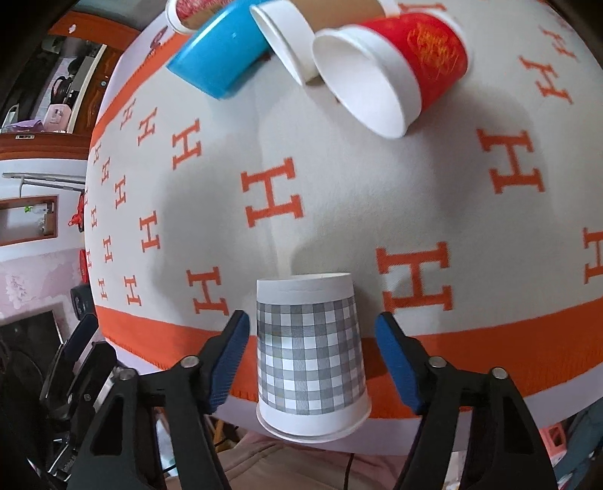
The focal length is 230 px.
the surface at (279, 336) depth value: 4.1 inches
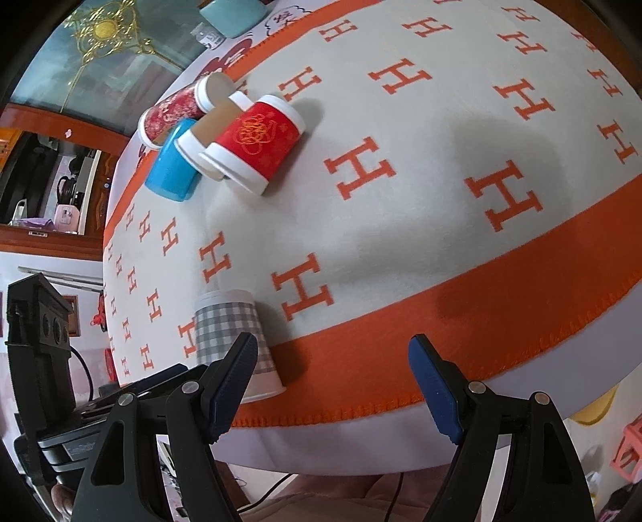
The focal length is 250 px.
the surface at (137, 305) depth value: 13.5 inches
